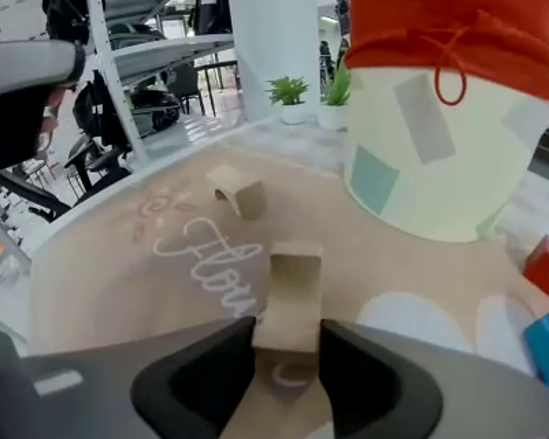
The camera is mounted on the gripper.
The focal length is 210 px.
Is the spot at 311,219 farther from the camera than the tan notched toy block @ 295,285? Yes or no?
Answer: yes
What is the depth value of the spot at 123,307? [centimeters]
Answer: roughly 13.0 centimeters
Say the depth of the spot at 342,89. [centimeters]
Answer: roughly 31.1 centimeters
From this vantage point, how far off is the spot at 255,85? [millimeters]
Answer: roughly 693 millimeters
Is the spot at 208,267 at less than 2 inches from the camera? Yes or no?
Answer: no
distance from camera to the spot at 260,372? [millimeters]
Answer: roughly 94 millimeters
